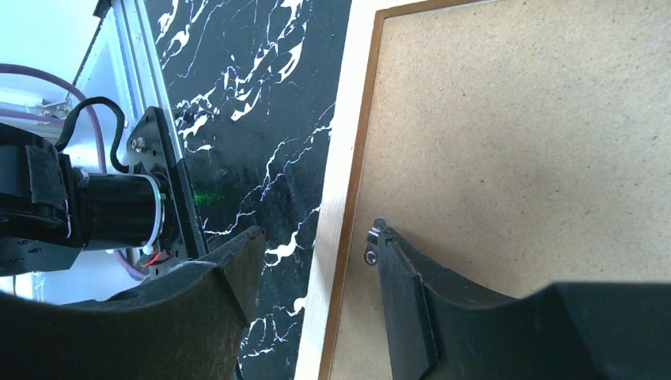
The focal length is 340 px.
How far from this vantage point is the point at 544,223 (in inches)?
4.58

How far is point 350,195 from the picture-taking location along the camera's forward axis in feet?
0.538

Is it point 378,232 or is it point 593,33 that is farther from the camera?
point 378,232

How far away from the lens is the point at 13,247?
8.14 inches

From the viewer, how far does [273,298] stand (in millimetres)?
214

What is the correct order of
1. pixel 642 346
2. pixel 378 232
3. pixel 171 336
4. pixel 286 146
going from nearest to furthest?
pixel 642 346 < pixel 171 336 < pixel 378 232 < pixel 286 146

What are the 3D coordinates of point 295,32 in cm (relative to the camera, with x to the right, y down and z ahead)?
(-2.5, -10.0, 21.2)

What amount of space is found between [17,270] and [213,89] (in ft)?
0.593

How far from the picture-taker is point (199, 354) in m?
0.075

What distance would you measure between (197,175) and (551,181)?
24.7cm

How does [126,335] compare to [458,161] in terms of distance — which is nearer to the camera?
[126,335]

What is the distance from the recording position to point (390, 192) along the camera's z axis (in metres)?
0.154

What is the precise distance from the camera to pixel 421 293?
0.077 metres

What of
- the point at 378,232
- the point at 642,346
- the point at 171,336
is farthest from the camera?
the point at 378,232

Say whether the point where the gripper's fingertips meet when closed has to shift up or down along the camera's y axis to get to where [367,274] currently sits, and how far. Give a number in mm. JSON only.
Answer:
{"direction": "down", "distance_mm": 20}

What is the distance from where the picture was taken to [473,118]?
0.434 feet

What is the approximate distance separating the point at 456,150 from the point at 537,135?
2.9cm

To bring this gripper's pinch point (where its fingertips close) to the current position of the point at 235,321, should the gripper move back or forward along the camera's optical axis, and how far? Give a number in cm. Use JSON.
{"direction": "back", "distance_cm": 4.6}

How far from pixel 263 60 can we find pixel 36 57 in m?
0.429

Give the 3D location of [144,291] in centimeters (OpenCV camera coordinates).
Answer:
(-4.3, 2.2, 7.7)

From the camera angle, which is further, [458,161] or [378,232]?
[378,232]

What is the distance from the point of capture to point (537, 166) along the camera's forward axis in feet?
0.387

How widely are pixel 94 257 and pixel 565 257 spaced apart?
49.8cm

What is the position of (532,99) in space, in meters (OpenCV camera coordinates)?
(0.069, -0.033, 0.120)

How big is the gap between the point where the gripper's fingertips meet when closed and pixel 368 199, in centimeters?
3.0

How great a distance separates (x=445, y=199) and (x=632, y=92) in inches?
2.63

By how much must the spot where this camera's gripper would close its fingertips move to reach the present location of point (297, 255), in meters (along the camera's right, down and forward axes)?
(-0.015, 0.019, 0.054)
